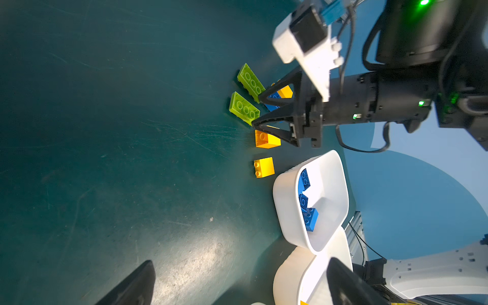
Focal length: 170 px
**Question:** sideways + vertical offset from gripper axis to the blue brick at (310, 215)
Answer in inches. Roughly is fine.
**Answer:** right by 6 in and down by 7 in

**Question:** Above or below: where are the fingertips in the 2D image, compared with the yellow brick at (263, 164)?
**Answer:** below

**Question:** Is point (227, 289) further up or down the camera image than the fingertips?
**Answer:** down

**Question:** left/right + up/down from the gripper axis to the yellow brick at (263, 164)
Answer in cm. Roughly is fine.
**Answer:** right by 4 cm and down by 5 cm

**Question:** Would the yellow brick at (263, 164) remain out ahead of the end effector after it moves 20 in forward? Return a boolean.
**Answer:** false

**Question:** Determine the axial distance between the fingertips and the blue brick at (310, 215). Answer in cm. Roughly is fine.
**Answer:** 23 cm

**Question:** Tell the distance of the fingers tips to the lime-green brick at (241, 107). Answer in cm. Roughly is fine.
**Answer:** 24 cm

